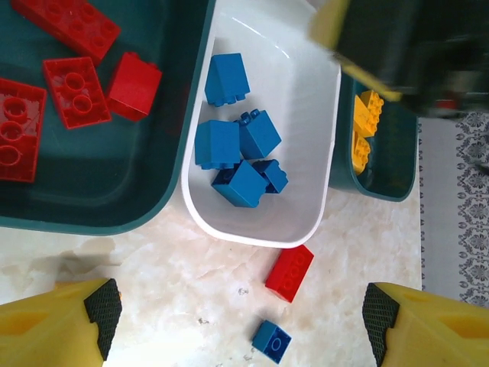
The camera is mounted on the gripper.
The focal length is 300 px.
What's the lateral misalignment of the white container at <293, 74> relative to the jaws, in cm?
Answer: 6.1 cm right
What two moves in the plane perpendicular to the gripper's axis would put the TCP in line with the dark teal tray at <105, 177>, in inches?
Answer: 4.4 in left, then 1.2 in down
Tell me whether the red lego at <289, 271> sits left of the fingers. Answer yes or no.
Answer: no
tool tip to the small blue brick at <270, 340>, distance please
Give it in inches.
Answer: 10.7 in
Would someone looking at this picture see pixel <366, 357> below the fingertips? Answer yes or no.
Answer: yes
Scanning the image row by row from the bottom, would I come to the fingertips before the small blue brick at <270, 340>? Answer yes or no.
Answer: no
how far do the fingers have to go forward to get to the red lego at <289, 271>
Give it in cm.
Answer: 19.7 cm
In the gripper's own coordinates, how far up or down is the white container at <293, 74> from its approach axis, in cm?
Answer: 3.4 cm up
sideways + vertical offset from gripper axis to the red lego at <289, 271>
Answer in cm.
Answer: 5.5 cm right, then 16.6 cm down
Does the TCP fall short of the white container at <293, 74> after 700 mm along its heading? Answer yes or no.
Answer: no
